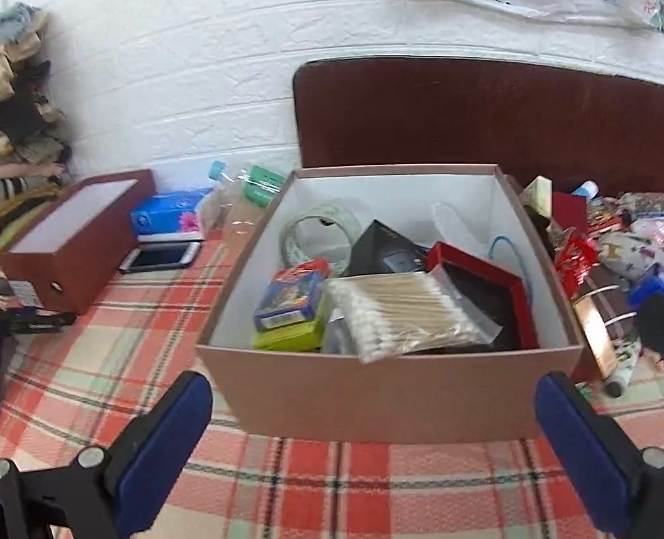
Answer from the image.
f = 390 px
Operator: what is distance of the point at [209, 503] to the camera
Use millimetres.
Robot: 260 mm
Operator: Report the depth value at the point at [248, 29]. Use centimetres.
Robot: 49.9 cm
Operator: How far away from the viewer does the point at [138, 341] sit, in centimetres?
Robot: 42.8 cm
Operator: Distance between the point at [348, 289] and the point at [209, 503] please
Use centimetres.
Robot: 20.9 cm
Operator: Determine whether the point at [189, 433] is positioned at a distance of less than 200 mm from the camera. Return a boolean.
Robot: True
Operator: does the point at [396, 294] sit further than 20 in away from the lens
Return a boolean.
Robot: False
